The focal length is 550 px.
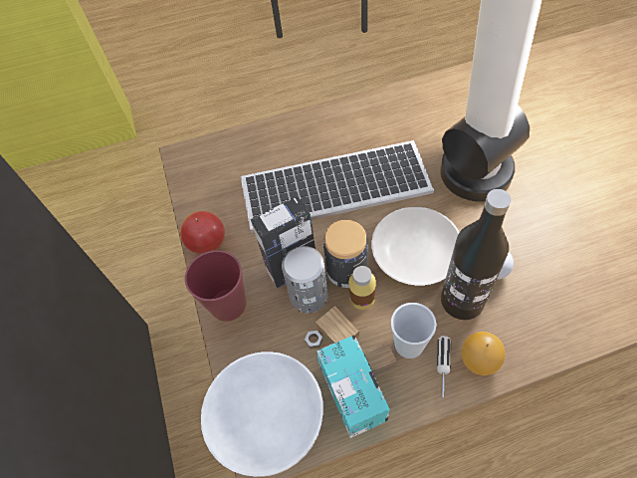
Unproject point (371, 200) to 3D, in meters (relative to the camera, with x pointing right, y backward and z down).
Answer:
(0.102, -1.048, -0.073)

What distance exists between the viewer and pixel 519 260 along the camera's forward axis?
0.975 metres

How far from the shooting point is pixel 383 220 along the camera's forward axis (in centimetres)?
100.4

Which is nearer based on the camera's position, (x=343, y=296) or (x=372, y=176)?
(x=343, y=296)

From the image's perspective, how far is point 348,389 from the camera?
2.641ft

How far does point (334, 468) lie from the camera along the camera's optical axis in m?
1.522

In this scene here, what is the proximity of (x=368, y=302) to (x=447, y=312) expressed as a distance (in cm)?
13.6

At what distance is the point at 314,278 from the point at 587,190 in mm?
582

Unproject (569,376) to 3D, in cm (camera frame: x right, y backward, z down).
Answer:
(74.6, -160.0, 41.0)

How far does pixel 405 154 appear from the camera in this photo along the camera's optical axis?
109.6 centimetres

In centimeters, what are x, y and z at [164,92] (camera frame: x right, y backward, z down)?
(-63.8, -233.7, -61.1)

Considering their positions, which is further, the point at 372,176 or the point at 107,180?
the point at 107,180

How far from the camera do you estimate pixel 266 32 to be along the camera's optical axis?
2.496 meters

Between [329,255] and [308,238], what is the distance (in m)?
0.046

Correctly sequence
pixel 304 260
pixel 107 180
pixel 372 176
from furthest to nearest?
pixel 107 180 → pixel 372 176 → pixel 304 260

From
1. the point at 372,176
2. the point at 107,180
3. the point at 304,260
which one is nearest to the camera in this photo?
the point at 304,260

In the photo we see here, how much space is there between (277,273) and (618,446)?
1.179 metres

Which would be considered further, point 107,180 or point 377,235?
point 107,180

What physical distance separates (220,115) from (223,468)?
4.398 ft

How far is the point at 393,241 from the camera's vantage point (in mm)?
1009

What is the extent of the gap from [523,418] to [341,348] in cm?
96.4

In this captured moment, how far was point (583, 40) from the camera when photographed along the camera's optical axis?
126.0cm

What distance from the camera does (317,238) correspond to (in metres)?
1.029
